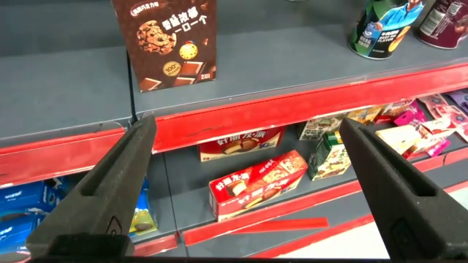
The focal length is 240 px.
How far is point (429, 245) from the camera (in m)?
0.066
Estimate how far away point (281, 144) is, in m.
0.795
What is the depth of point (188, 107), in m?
0.280
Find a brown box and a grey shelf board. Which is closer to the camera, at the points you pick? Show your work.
Brown box: at (168, 26), depth ≈ 23.7 cm
Grey shelf board: at (285, 55), depth ≈ 35.3 cm
Depths: 23.7 < 35.3
Closer: brown box
